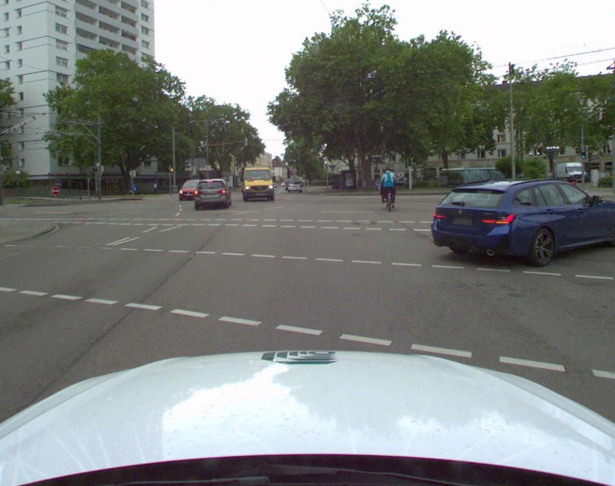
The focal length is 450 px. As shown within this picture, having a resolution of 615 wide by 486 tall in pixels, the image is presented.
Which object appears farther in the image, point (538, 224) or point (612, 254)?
point (612, 254)

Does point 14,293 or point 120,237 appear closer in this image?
point 14,293

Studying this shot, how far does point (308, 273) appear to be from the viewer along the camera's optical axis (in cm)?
754

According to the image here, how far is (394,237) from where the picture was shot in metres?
11.5

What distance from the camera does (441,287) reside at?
6.57 meters

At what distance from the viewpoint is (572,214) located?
8.36 meters

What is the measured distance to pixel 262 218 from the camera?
1720cm

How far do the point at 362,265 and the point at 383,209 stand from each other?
39.7 feet

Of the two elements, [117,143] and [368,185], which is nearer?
[368,185]

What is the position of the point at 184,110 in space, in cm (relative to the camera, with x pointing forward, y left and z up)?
(6657, 1895, 2006)

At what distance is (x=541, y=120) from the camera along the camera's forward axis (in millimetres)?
61182

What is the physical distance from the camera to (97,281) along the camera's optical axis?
7.22 m

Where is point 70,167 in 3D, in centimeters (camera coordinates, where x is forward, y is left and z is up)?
(7383, 4010, 1268)

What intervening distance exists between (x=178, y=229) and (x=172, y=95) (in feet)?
200

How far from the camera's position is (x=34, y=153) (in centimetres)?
7089

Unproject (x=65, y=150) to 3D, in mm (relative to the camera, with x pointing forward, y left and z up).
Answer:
(65866, 36651, 13733)

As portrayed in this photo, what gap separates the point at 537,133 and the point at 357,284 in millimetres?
68913

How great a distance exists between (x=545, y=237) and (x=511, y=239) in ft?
3.06

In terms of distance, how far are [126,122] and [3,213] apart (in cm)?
3501

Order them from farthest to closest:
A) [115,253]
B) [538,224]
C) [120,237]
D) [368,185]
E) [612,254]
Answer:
[368,185], [120,237], [115,253], [612,254], [538,224]

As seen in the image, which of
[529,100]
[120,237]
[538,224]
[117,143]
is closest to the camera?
[538,224]

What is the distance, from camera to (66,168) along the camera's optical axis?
73.1 m

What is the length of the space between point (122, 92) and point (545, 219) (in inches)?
2402
